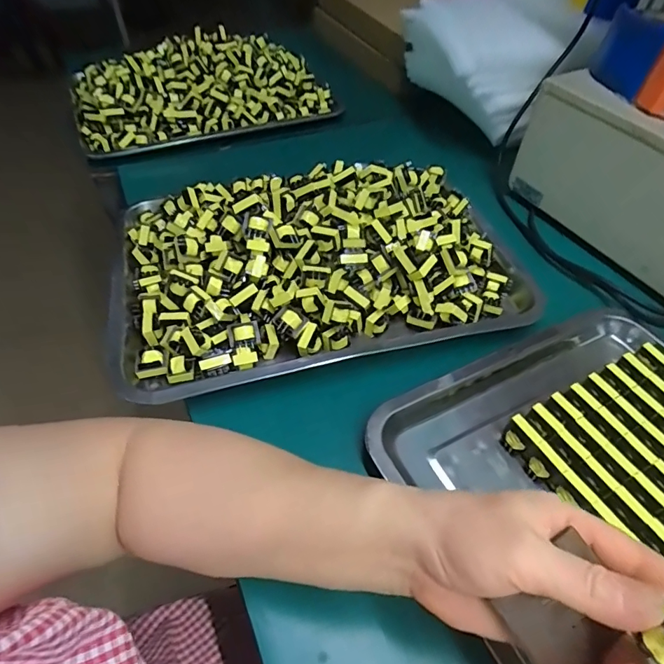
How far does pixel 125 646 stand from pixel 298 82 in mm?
710

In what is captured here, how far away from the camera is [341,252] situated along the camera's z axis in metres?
0.413

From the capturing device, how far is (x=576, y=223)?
0.515 metres

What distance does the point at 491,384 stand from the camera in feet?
1.240

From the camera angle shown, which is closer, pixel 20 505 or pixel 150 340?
pixel 20 505

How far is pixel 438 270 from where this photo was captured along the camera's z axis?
1.364ft

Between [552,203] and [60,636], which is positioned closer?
[60,636]

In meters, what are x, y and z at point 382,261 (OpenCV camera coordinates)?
(0.045, -0.064, 0.412)

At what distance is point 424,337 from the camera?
0.386 metres

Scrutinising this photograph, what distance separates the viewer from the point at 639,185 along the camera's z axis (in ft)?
1.521

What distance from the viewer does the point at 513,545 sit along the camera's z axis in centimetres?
18.8

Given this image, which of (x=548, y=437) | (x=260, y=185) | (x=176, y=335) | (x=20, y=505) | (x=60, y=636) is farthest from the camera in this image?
(x=260, y=185)

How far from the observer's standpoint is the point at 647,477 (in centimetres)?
31.5

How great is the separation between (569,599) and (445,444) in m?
0.169

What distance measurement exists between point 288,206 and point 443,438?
0.817 ft

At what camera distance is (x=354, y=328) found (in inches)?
16.15

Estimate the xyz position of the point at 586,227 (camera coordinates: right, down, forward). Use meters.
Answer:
(0.286, -0.117, 0.511)

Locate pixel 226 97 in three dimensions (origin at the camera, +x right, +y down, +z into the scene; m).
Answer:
(-0.149, -0.332, 0.647)

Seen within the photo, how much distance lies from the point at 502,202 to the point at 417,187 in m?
0.166

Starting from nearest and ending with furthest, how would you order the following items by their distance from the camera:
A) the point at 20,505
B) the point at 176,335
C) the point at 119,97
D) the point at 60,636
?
1. the point at 60,636
2. the point at 20,505
3. the point at 176,335
4. the point at 119,97

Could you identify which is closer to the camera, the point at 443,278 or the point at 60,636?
the point at 60,636

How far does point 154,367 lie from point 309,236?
17.4cm

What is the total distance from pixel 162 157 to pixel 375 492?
1.841 ft
